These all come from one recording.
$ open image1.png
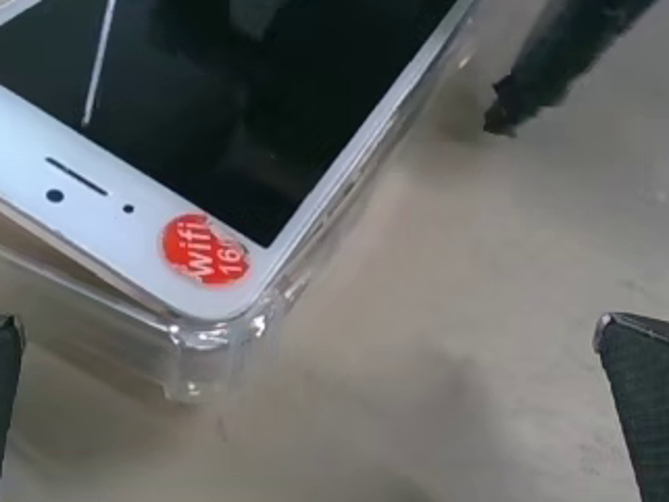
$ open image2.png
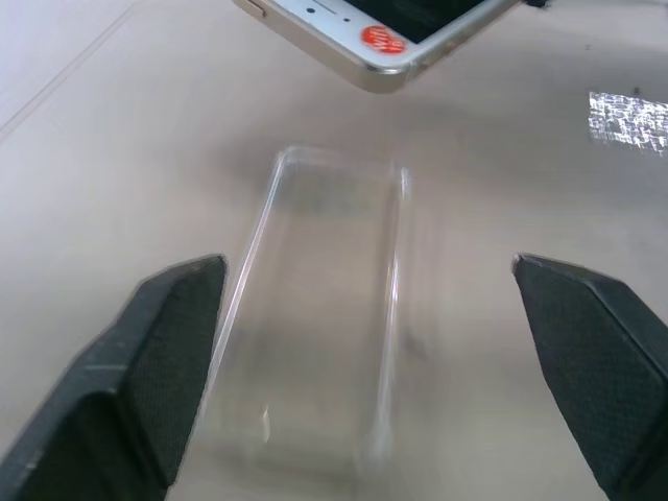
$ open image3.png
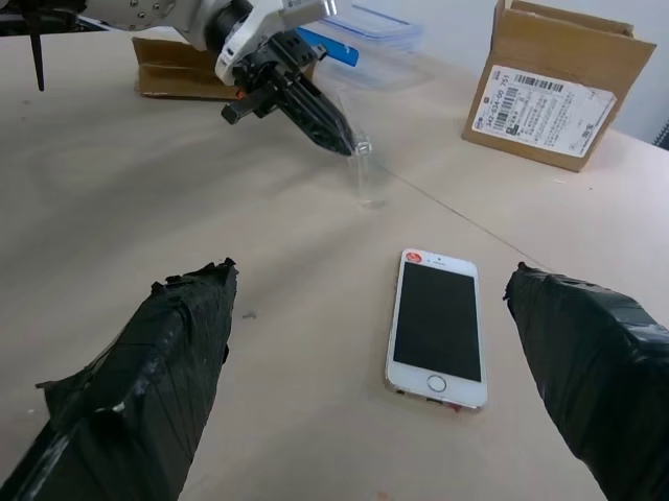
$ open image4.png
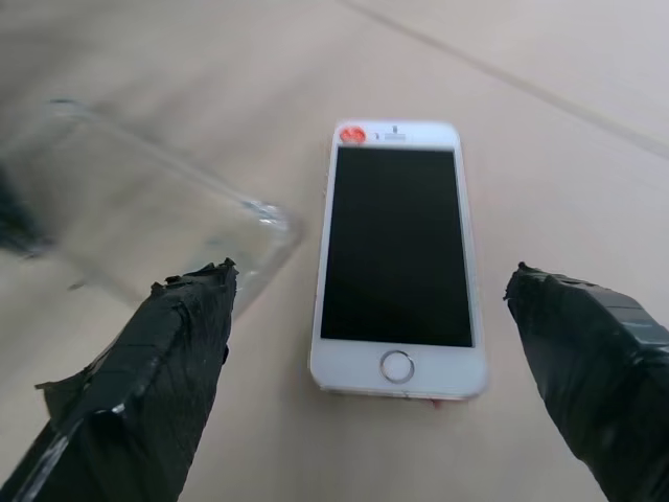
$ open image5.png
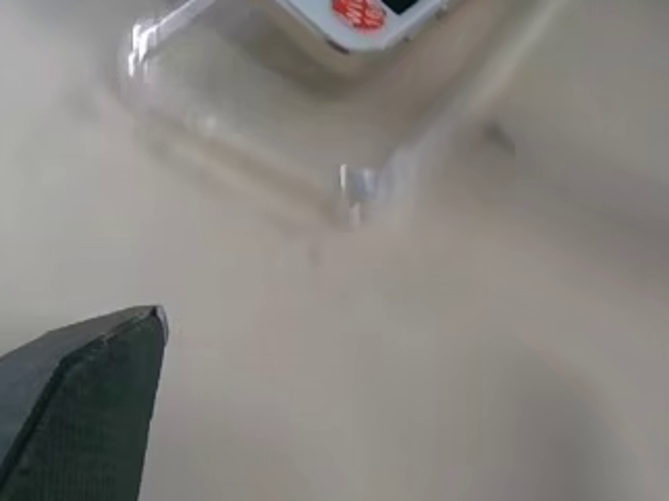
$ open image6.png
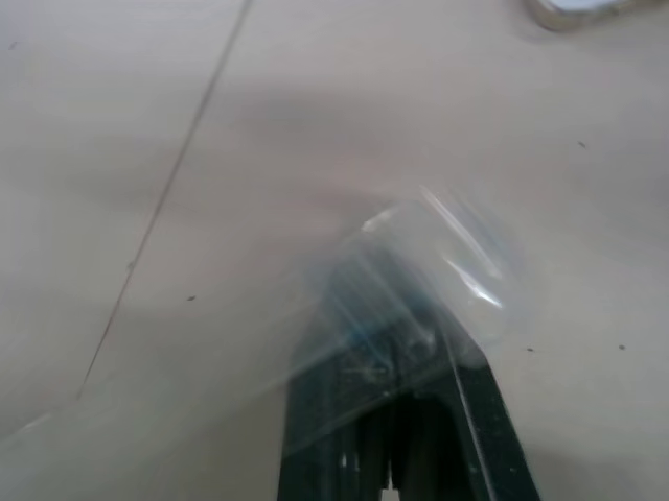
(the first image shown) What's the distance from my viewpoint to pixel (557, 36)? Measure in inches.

6.0 in.

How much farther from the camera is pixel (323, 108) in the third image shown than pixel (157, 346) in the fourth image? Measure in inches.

10.4 in.

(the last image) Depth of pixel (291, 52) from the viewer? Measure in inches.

4.7 in.

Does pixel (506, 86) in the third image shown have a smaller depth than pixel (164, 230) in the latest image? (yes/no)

No.

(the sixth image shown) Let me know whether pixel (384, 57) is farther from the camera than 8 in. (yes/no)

No.

